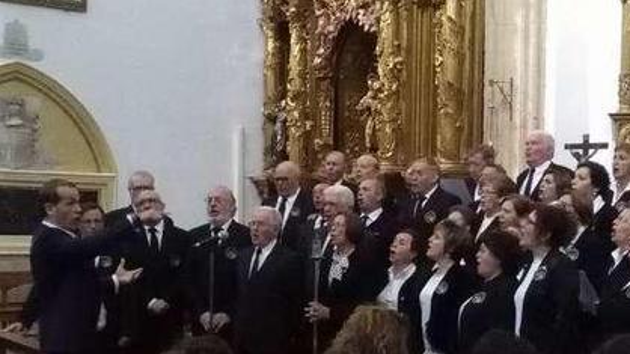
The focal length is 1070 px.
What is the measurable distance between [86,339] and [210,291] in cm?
118

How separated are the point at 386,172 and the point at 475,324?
6.54 meters

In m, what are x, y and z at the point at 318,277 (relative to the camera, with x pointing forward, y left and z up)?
(6.21, -0.02, -0.59)

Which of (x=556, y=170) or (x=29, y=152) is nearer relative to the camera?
(x=556, y=170)

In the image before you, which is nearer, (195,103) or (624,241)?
(624,241)

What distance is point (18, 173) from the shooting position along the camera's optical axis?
42.3ft

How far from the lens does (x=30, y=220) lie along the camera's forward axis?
12866mm

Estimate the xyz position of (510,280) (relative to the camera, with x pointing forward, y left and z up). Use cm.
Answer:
(489, -91, -48)

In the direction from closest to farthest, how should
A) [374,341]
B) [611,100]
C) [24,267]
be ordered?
1. [374,341]
2. [611,100]
3. [24,267]

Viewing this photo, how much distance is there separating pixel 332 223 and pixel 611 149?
5.02 meters

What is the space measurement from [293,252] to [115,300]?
131 centimetres

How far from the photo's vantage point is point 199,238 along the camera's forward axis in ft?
22.9

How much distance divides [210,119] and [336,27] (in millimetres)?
2158

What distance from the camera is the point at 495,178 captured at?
6.32 meters

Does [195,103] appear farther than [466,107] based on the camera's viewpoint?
Yes

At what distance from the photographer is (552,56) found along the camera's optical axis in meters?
10.7

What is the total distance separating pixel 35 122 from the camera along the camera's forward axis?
13020 millimetres

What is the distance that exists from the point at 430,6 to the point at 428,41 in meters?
0.37

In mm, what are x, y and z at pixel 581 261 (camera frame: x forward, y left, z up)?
(5563, -1410, -446)

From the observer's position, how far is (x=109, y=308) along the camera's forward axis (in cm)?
673

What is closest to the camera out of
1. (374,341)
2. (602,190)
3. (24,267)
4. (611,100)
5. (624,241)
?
(374,341)

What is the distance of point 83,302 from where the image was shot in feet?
18.7

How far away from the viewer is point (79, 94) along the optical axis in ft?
43.4
